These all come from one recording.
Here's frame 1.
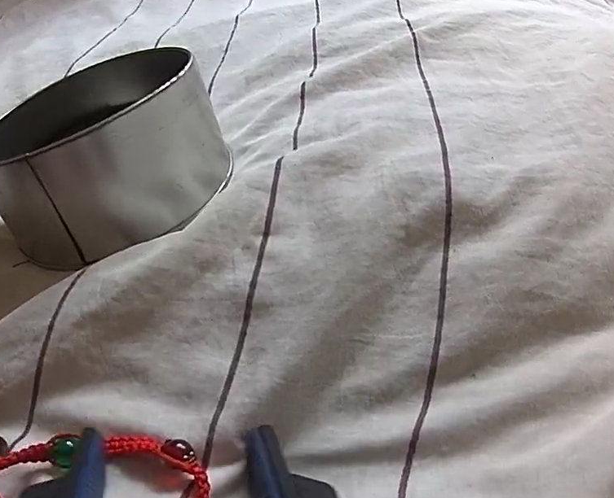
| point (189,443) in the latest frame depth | 11.2 cm. |
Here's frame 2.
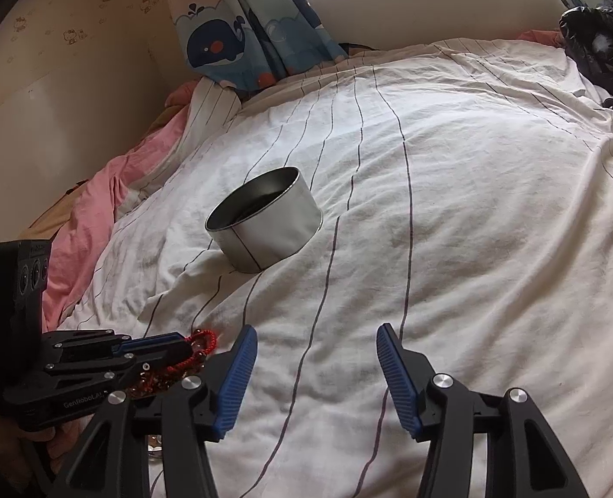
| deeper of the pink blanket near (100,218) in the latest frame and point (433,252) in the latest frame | The pink blanket near (100,218) in the latest frame. |
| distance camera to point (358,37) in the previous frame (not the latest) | 25.9 cm. |
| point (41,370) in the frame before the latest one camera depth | 12.3 cm. |
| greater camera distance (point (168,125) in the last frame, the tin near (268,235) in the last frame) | Point (168,125) in the last frame. |
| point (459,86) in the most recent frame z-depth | 41.2 cm. |
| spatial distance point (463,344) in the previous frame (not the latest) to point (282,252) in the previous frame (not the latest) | 5.6 cm. |
